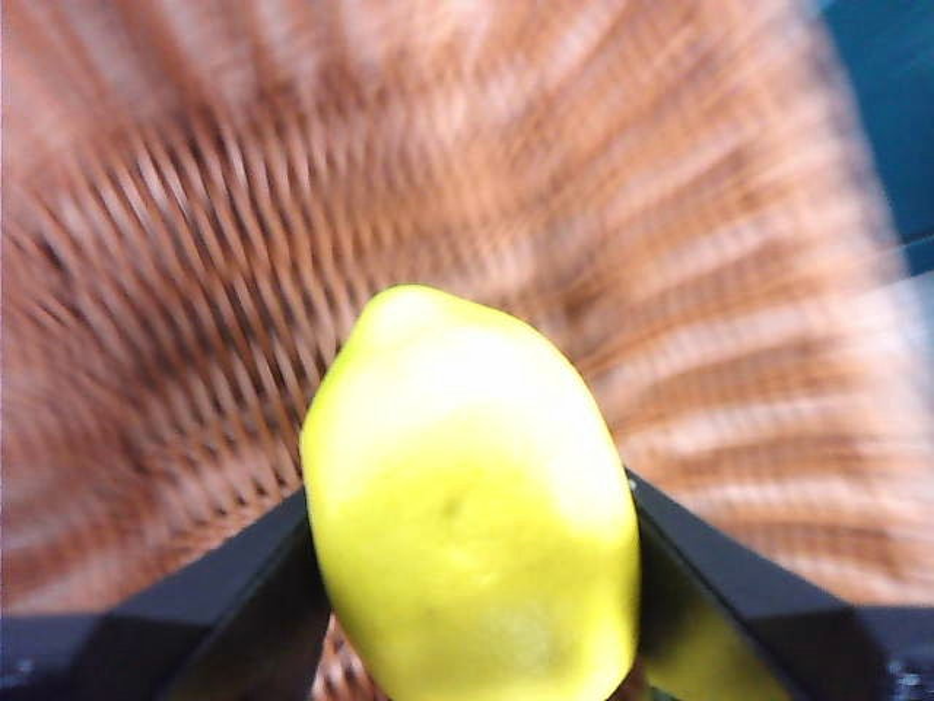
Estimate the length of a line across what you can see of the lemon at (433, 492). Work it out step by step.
Actual size ≈ 4.9 cm
Endpoints: (307, 492), (631, 492)
Size in pixels = 631 - 307 = 324 px
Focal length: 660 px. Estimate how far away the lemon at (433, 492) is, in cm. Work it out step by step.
Depth = focal length · actual size / size in pixels = 660 · 4.9 / 324 = 10.0 cm
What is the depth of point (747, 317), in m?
0.156
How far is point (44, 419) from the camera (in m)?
0.160
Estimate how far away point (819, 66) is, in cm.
20.6
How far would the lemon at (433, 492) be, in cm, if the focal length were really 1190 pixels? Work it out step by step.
Depth = focal length · actual size / size in pixels = 1190 · 4.9 / 324 = 18.0 cm
